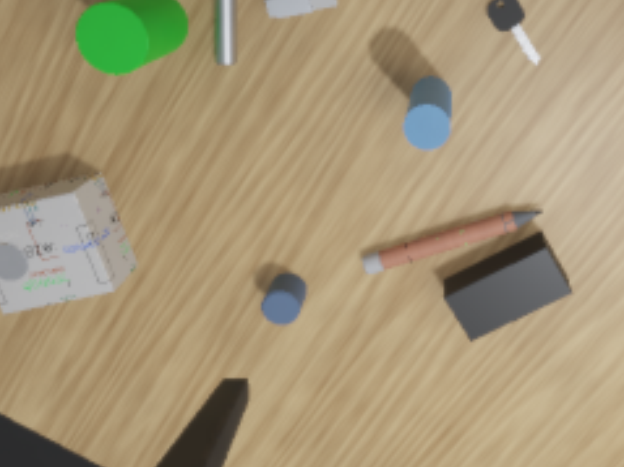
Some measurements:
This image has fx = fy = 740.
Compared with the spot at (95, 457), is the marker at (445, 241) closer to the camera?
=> yes
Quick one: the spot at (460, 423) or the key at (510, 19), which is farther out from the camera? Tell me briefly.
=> It's the spot at (460, 423).
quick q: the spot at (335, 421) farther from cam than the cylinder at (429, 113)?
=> yes
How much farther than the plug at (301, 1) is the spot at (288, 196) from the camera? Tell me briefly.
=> The spot at (288, 196) is 2.6 inches farther back.
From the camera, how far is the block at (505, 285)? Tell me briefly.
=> Looks like 18.1 inches.
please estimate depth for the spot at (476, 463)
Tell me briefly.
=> About 21.7 inches from the camera.
